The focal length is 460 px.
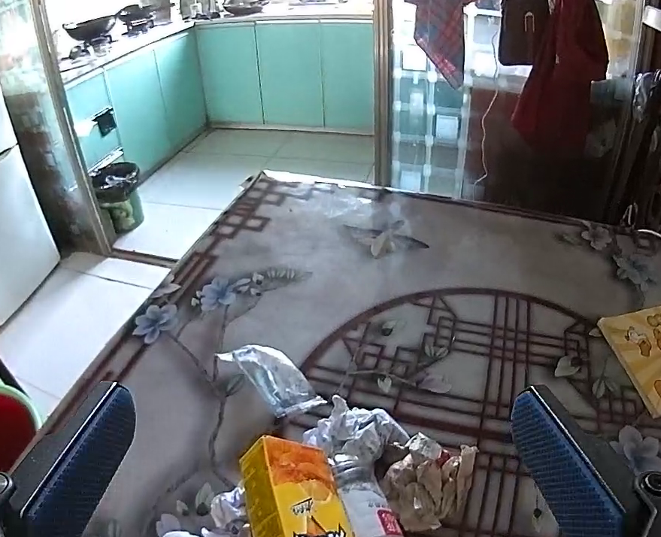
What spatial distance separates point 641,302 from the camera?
1.732 feet

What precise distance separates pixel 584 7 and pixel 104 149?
214.4 cm

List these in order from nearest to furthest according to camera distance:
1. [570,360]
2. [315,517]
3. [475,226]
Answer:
[315,517]
[570,360]
[475,226]

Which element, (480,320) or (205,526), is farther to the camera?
(480,320)

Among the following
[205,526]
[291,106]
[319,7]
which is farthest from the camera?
[291,106]

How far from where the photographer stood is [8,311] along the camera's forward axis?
159.6 cm

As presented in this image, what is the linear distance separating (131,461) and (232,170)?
7.388ft

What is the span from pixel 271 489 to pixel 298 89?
2.704 m

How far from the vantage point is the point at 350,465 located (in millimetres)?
340

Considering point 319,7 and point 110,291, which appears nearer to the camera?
point 110,291

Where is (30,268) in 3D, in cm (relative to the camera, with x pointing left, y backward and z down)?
(129.4, -169.2, 1.5)

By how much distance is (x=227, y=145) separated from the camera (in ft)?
9.051

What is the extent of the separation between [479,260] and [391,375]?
0.235 metres

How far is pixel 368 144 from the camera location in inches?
105.07

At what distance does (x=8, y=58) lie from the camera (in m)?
1.417

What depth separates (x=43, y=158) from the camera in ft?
5.591

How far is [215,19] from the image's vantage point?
249.6 centimetres

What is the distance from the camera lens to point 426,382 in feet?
1.526

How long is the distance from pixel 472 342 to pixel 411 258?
164mm

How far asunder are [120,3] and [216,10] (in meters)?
0.674

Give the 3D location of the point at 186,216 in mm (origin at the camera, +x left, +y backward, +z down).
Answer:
(692, -2142, -245)

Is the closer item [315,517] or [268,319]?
[315,517]

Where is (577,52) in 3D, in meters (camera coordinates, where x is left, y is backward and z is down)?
(-0.514, -0.778, -0.439)
